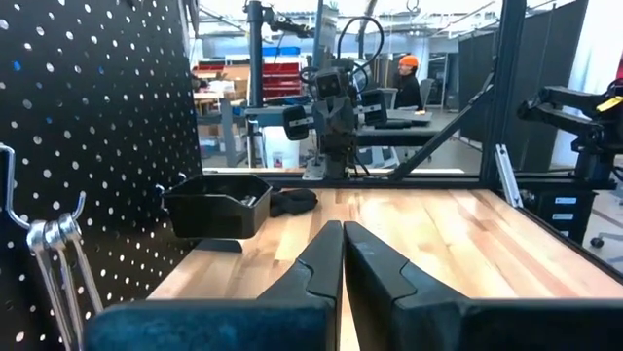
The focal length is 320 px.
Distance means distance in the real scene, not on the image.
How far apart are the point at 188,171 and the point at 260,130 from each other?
0.901 metres

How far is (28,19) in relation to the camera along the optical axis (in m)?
0.215

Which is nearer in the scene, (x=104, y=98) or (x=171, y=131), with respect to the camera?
(x=104, y=98)

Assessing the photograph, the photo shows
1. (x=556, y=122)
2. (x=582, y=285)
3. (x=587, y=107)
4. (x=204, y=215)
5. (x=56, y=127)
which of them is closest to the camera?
(x=56, y=127)

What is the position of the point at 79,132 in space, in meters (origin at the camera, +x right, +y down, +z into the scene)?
(-0.193, -0.038, 0.257)

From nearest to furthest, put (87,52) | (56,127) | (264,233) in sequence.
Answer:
(56,127) → (87,52) → (264,233)

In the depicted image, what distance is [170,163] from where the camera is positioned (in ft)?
1.294

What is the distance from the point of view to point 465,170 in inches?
35.18

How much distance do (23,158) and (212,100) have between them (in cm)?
305.6

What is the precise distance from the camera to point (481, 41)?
11.806ft

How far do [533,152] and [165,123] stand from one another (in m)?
3.985

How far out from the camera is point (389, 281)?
0.065m

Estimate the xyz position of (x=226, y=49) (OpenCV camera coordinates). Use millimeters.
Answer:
(-1200, -1765, 4283)

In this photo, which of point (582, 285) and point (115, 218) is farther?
point (582, 285)

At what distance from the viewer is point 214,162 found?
135.89 inches

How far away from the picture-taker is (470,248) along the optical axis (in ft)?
1.589

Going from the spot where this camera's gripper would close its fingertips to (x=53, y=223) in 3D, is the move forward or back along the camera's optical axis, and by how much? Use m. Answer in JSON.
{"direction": "forward", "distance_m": 0.098}

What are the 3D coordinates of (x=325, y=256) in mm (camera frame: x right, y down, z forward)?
(3, 19, 77)

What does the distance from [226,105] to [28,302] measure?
9.715 ft

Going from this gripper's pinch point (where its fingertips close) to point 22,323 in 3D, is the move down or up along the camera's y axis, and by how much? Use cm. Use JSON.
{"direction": "down", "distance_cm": 7.8}

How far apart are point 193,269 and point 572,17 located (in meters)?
3.887

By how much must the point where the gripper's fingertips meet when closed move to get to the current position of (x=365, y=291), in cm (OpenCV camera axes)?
(0.2, 0.8, -3.3)

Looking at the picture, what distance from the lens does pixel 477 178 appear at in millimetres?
755

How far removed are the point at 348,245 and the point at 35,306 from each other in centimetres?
25.2

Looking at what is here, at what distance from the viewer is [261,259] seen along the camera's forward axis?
463 mm

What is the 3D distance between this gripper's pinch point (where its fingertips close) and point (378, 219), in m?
0.494

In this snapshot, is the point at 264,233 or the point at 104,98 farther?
the point at 264,233
